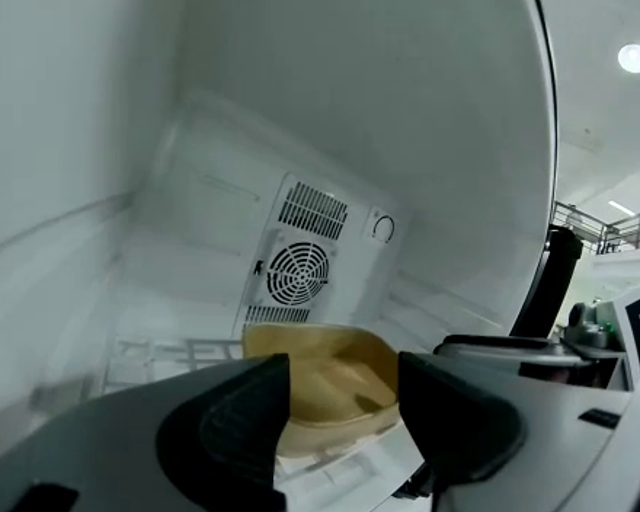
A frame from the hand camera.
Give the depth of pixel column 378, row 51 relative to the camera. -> approx. 2.7 inches
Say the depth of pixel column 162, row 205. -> approx. 6.6 inches
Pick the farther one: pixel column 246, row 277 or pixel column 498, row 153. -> pixel column 246, row 277
